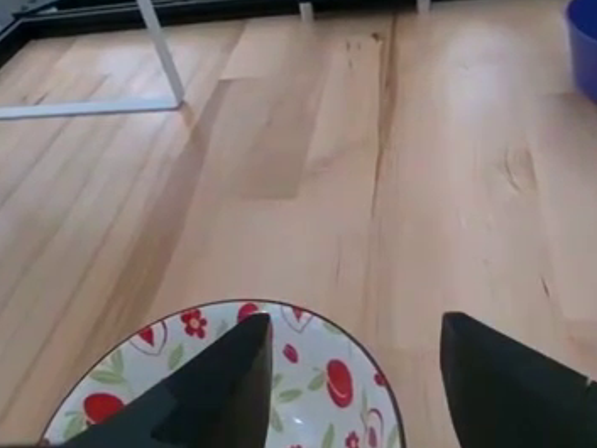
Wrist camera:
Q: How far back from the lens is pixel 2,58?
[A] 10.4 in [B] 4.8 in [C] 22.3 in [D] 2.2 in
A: [C] 22.3 in
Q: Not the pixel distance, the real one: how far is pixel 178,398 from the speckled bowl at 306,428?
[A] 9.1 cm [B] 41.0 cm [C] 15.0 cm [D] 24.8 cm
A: [C] 15.0 cm
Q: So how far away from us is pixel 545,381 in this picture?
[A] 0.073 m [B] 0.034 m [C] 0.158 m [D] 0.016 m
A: [A] 0.073 m
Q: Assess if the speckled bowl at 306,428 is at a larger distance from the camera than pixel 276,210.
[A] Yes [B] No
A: [B] No
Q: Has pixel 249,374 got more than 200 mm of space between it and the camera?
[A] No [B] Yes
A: [A] No
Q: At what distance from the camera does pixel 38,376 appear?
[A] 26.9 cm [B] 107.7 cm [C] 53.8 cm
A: [A] 26.9 cm
